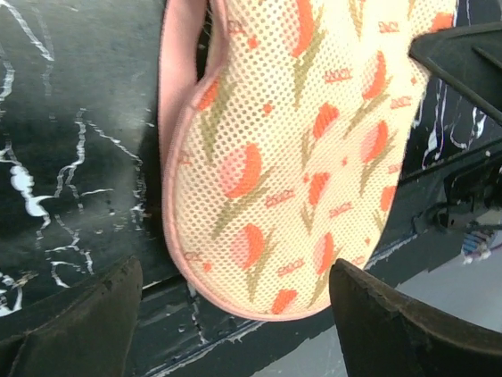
Operator: Forward gap along the tool axis between gripper tips and the pink strap, in centimetres?
Robot: around 11.9 centimeters
Operator: how much to nudge the hand left or right for the pink strap
Use centimetres.
Robot: 2.8 centimeters left
